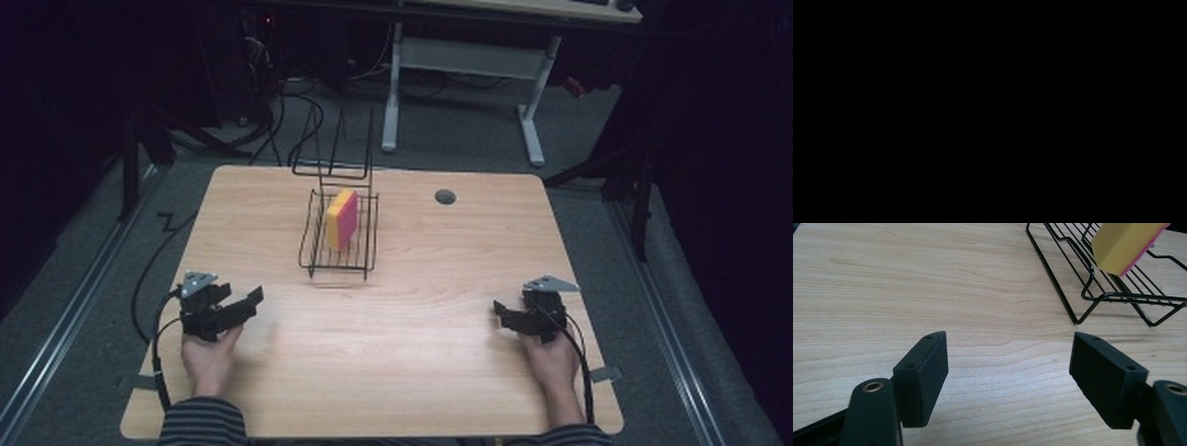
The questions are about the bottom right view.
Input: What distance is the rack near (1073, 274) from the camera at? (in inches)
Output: 10 in
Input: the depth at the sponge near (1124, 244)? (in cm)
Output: 19 cm
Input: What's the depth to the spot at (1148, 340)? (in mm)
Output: 219 mm
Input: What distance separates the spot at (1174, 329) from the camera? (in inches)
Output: 10 in
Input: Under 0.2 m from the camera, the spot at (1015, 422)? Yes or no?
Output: yes
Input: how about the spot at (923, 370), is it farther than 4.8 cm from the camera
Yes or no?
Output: yes
